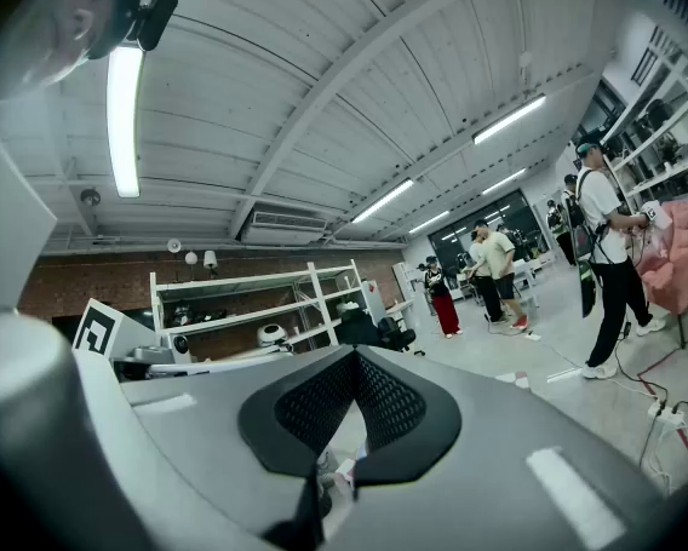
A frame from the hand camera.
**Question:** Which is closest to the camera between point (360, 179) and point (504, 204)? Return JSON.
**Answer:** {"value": "point (360, 179)"}

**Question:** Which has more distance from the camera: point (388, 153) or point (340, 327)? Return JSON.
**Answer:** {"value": "point (340, 327)"}

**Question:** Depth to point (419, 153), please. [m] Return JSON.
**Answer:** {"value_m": 2.14}

